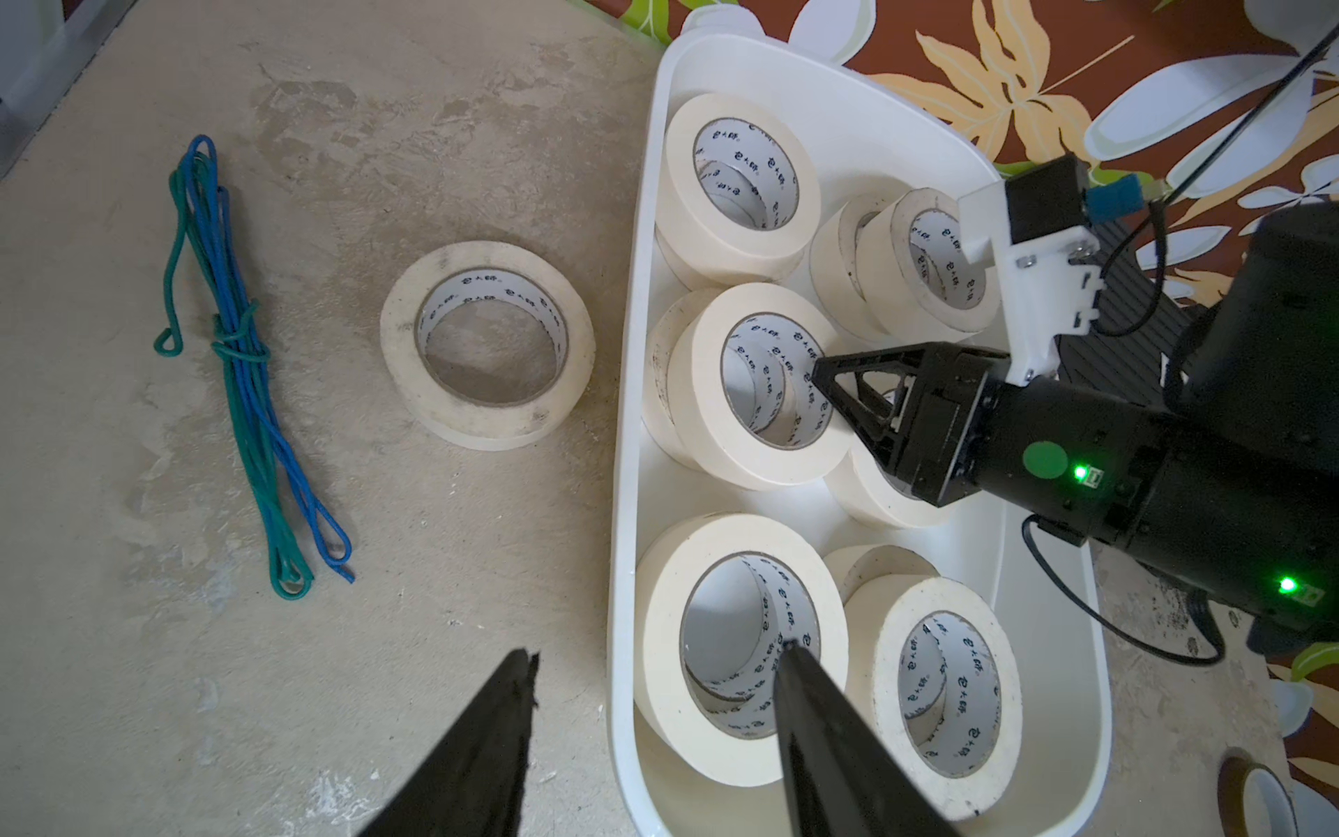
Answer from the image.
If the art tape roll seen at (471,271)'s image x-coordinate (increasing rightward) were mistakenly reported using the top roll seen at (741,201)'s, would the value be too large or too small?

too large

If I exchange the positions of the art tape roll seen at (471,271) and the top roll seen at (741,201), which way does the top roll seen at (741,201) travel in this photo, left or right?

left

